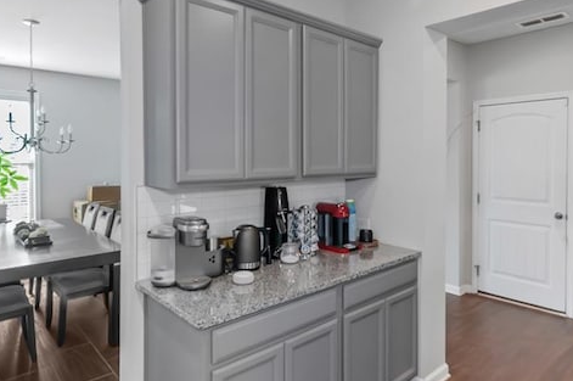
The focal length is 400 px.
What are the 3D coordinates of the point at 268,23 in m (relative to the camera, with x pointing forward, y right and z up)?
(2.10, -0.10, 0.89)

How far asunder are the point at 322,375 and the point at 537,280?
9.98 feet

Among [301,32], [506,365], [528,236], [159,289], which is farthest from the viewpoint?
[528,236]

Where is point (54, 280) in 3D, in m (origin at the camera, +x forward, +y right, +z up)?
(3.56, -2.01, -0.78)

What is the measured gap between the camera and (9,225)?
4.35 metres

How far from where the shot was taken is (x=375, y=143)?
2.78 m

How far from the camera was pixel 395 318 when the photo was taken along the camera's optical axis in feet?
8.02

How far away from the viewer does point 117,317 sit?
10.7 feet

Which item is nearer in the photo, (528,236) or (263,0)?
(263,0)

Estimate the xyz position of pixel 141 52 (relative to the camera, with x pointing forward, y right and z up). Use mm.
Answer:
(1986, -720, 686)

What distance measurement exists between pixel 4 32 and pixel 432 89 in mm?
4061

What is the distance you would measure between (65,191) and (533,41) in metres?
6.21

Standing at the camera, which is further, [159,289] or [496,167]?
[496,167]

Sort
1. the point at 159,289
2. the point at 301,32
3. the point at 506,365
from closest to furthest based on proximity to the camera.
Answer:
the point at 159,289, the point at 301,32, the point at 506,365

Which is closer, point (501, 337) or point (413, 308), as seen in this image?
point (413, 308)

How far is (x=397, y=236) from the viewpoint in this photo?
8.97 ft

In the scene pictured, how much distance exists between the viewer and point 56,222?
4.54 meters

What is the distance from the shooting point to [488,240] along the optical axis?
4317mm

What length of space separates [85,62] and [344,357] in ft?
16.1

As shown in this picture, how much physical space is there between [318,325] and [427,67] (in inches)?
67.2

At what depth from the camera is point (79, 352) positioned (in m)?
3.21

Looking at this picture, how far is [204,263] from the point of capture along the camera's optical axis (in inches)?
80.6

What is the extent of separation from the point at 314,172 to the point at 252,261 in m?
0.64
